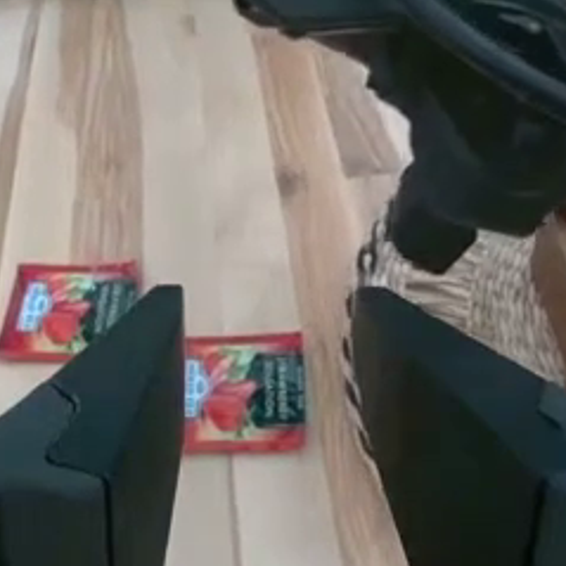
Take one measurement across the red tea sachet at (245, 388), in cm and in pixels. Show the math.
Physical span: about 6.1 cm
Edges: (245, 337), (245, 451)
Span in the image = 451 - 337 = 114 px
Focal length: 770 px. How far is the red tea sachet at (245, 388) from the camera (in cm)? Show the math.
Depth = focal length * physical span / span in the image = 770 * 6.1 / 114 = 41.2 cm
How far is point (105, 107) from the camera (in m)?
0.57
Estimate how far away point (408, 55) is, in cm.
24.9
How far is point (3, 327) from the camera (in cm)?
44.2
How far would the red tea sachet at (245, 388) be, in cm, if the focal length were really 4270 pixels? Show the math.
Depth = focal length * physical span / span in the image = 4270 * 6.1 / 114 = 228.5 cm
